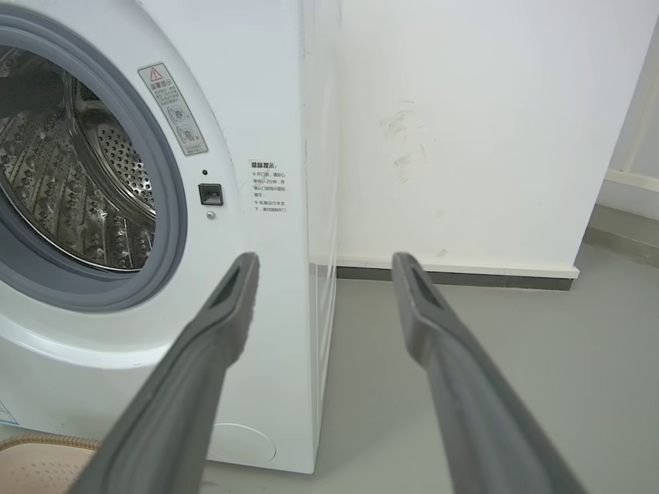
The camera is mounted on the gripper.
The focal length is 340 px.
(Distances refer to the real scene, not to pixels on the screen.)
Input: Judging from the image, how far is point (42, 98) from point (653, 449)? Reply in plain English.
Output: The vector from point (42, 98) to point (653, 449) has a length of 49.6 inches.
Input: camera to point (421, 135) distance pls
Reply in plain English.
Output: The z-distance from the camera to point (421, 135) is 33.5 inches.
Input: What's the distance from my viewpoint to point (119, 401)? Reply in plain English.
Output: In this image, the depth of point (119, 401) is roughly 19.3 inches.
Input: Which object has the greater depth, point (653, 449) or point (247, 398)? Reply in plain English.
Output: Checking point (653, 449) against point (247, 398), the farther from the camera turns out to be point (653, 449).
Input: Compared with point (173, 97), is point (566, 42) closer to the camera? (yes/no)
Output: no
Input: What's the distance from my viewpoint to point (42, 98)? Reply in plain English.
Output: The range from the camera to point (42, 98) is 23.3 inches.
Input: Please give distance of point (119, 401) from point (566, 42). Reply in plain English.
Output: The real-world distance between point (119, 401) and point (566, 42) is approximately 43.0 inches.
